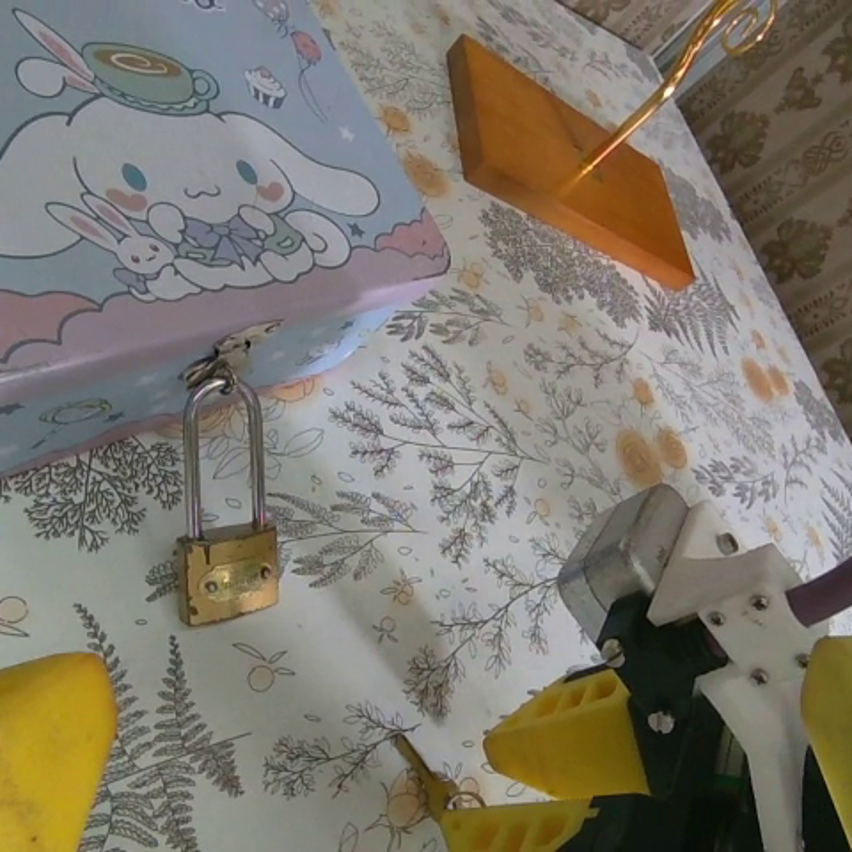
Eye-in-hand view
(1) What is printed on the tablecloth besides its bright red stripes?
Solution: There are no red stripes; it has plant prints.
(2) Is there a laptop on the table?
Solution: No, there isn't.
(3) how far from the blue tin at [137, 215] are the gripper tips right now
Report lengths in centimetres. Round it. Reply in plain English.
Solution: Distance is 14 centimeters.
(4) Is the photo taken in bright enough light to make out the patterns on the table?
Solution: Yes, the patterns are clear.
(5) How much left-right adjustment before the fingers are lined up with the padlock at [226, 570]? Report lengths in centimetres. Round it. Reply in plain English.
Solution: Approximately 7 centimeters left.
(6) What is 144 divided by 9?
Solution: 16
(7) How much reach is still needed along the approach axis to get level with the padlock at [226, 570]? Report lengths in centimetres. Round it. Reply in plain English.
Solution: Around 10 centimeters forward.
